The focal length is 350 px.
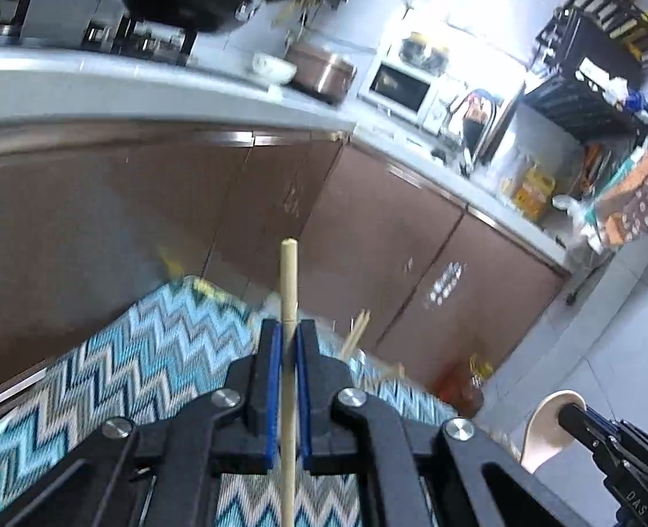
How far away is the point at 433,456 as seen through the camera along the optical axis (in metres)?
0.07

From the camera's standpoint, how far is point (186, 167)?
0.43 meters

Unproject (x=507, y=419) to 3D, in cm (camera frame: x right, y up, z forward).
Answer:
(64.5, -54.6, 102.0)

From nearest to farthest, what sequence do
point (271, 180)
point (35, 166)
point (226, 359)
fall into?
point (35, 166)
point (226, 359)
point (271, 180)

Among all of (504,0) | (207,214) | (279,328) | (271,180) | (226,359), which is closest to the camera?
(279,328)

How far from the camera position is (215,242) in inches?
25.92

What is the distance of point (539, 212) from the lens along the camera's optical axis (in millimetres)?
1383

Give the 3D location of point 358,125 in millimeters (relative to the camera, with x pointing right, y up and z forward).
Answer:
(120, 445, 1079)

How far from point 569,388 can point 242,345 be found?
1071mm

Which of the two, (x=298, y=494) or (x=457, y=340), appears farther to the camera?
(x=457, y=340)

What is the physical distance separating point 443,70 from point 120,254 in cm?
154.6

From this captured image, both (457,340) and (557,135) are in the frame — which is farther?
(557,135)

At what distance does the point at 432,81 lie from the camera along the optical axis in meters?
1.40

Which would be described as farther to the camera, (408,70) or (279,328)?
(408,70)

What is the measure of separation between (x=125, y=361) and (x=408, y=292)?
3.214 ft

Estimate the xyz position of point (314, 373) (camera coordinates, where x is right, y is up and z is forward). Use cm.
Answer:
(-0.2, -3.0, 9.3)

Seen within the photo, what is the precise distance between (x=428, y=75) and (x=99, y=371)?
64.33 inches

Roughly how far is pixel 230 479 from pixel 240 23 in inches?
30.63

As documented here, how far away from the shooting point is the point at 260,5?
0.55m

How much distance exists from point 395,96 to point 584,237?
3.475 ft

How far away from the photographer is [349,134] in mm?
1080

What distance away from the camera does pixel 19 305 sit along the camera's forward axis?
0.872ft

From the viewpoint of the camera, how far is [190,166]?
0.44 metres
